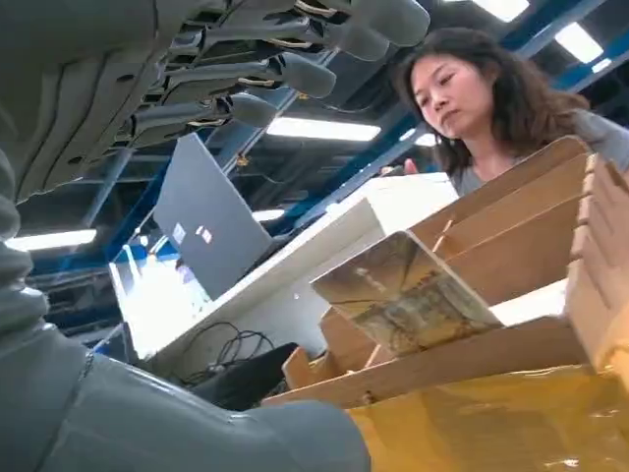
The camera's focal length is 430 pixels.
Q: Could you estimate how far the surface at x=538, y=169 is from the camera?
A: About 0.238 m
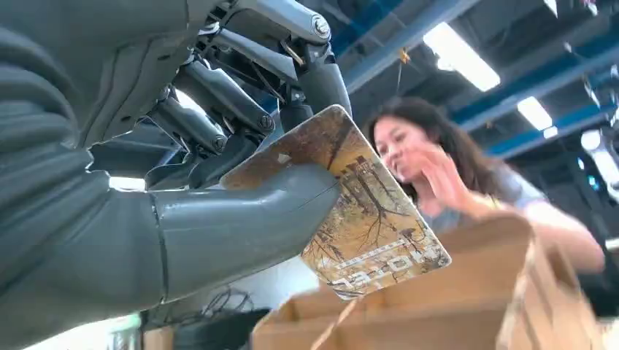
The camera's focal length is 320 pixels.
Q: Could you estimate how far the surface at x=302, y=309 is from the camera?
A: About 0.233 m
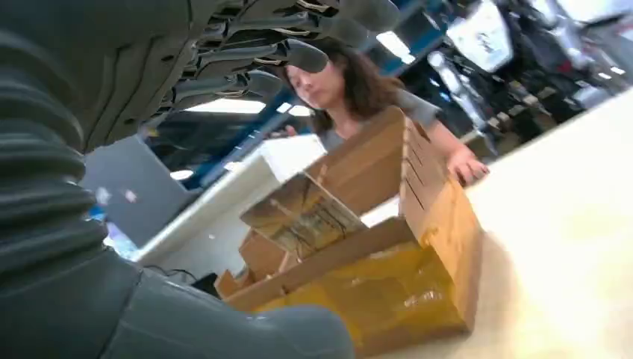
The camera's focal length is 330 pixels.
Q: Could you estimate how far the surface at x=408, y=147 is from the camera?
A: About 0.209 m
